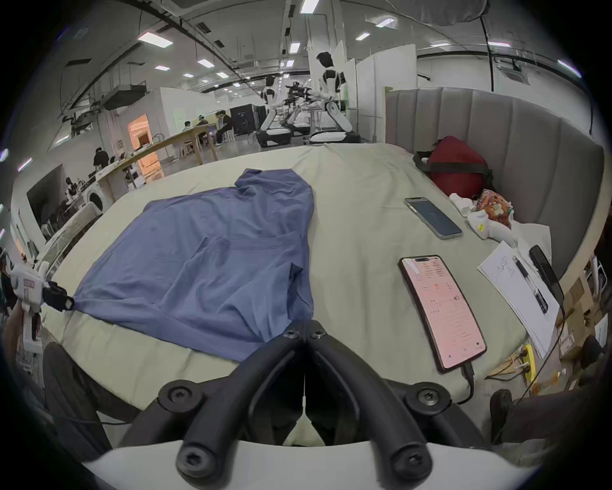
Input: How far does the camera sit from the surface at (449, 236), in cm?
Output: The surface at (449, 236) sits about 26.8 cm away.
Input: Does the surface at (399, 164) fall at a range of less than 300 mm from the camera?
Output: No
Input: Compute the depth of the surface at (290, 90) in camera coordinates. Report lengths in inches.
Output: Close to 68.7 in.
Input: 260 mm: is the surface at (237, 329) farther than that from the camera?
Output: No
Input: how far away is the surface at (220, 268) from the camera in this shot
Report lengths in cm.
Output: I'd estimate 25.0 cm.
